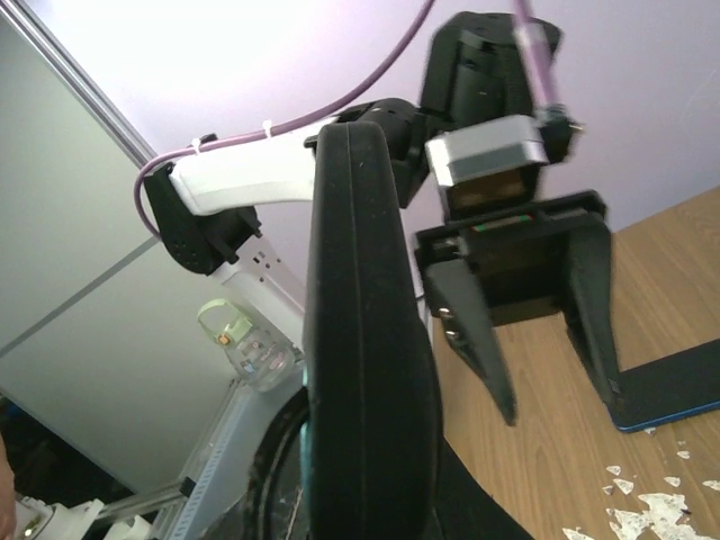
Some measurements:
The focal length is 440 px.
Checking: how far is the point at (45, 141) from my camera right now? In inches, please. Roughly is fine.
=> I'd estimate 33in.
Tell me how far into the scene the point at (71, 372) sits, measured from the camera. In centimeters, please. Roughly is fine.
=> That's 118cm.
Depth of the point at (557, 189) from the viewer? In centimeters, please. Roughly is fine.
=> Somewhere near 72cm.
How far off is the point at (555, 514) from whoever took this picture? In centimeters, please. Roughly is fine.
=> Depth: 41cm.
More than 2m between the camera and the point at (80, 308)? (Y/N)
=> N
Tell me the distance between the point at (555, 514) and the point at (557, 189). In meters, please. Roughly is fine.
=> About 0.49m, straight-line.
